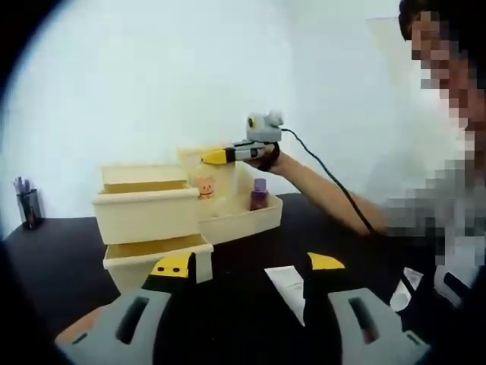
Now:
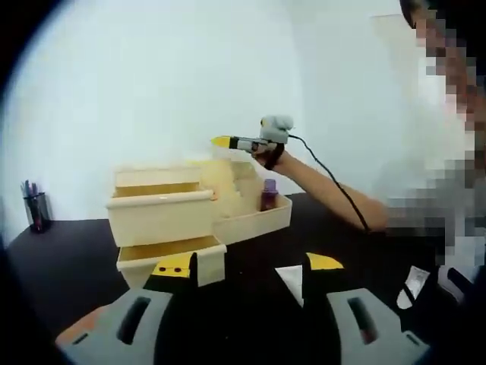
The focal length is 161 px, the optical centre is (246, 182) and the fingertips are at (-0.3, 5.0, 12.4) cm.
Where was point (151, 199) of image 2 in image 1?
[138, 196]
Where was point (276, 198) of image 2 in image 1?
[267, 198]
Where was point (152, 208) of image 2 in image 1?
[138, 206]
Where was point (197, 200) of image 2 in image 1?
[183, 198]
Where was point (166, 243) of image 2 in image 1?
[152, 242]
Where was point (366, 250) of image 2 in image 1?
[361, 250]
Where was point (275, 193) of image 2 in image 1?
[265, 193]
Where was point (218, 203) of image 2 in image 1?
[205, 201]
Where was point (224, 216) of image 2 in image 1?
[211, 215]
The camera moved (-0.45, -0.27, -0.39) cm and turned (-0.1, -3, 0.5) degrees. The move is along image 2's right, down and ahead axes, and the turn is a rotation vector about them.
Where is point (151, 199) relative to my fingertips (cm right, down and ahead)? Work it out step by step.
Match in image 1: (138, 196)
Lens distortion: too large to triangulate
Depth by eye ≈ 14.7 cm
Right of the camera ≈ -9.9 cm
Down from the camera ≈ 1.8 cm
Offset = (right, down, depth) - fingertips = (-9.9, 1.8, 14.7) - (-0.3, 5.0, 12.4) = (-9.6, -3.2, 2.3) cm
Between the fingers? no
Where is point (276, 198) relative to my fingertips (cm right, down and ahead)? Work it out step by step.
Match in image 1: (267, 198)
Lens distortion: small
Without the rotation = (267, 198) rotated by (0.1, 3, -0.5) degrees = (276, 198)
Shift in x = 276 - 276 = 0 px, too small to triangulate
Depth by eye ≈ 36.5 cm
Right of the camera ≈ 6.9 cm
Down from the camera ≈ 3.8 cm
Offset = (right, down, depth) - fingertips = (6.9, 3.8, 36.5) - (-0.3, 5.0, 12.4) = (7.2, -1.2, 24.1) cm
Between the fingers? no
